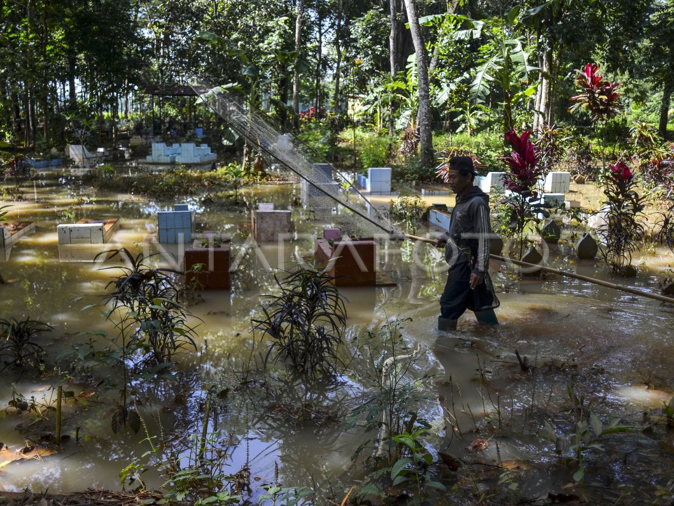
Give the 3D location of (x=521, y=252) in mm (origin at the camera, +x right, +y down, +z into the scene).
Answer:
(2379, -4, 8138)

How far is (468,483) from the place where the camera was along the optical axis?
3.28m

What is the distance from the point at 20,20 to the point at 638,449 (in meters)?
24.4

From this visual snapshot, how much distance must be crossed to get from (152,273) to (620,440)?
344cm

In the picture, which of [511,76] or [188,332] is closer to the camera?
[188,332]

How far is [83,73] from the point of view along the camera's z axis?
26.3m

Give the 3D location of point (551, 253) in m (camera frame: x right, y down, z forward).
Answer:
(3.03, 0.00, 8.94)

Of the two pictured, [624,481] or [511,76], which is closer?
[624,481]

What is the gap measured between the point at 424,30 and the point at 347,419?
2801 centimetres

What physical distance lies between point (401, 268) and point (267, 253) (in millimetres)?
1948

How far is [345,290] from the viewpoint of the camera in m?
7.06

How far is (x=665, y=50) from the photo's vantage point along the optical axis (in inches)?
855

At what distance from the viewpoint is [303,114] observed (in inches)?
1131

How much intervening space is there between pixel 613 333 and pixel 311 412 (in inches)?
122

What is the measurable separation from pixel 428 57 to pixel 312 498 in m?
29.3

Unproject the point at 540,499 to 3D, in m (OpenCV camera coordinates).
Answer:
(0.99, 1.20, 3.08)

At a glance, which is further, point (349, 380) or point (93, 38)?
point (93, 38)

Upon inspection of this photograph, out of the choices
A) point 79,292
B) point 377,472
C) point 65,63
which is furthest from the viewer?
point 65,63

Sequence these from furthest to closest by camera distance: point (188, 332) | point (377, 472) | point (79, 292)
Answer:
point (79, 292)
point (188, 332)
point (377, 472)

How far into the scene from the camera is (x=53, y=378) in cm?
467

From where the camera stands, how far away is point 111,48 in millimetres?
25322

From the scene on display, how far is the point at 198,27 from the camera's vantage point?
82.8 ft

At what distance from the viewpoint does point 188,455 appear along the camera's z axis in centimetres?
358
